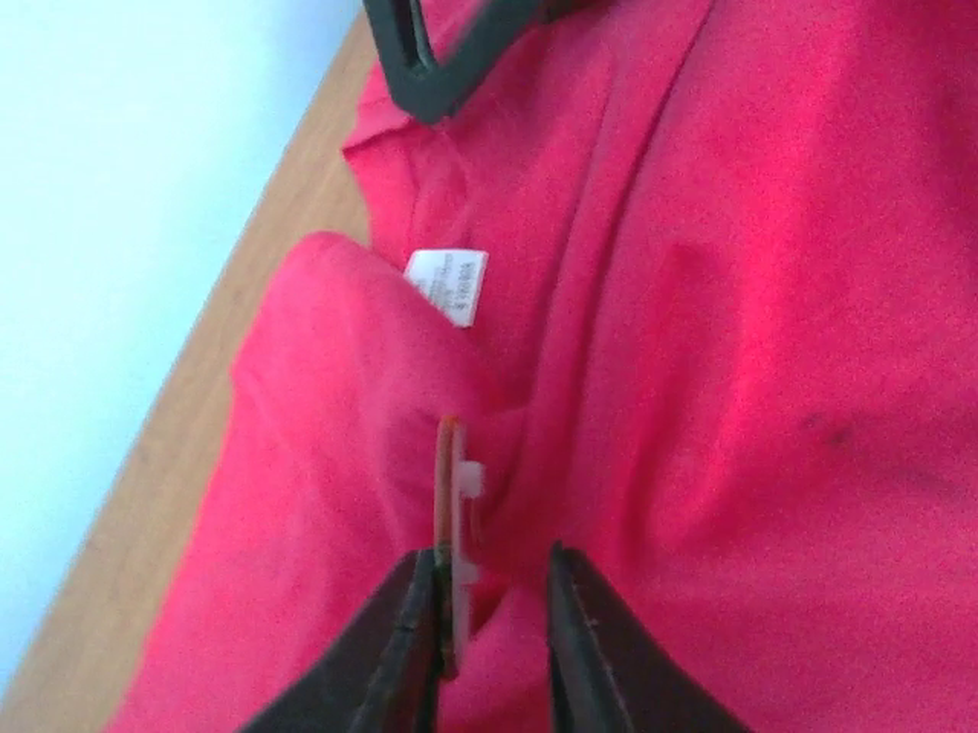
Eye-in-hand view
I need the approach-axis distance from the fingertips to the red shirt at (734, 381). Answer: 46 mm.
Distance and direction, both horizontal and vertical, from the gripper's aim to the white label? Answer: Left 14 mm, up 17 mm.
Estimate the sideways and vertical offset of the red shirt from the gripper's line of sight. Answer: Right 53 mm, up 14 mm.
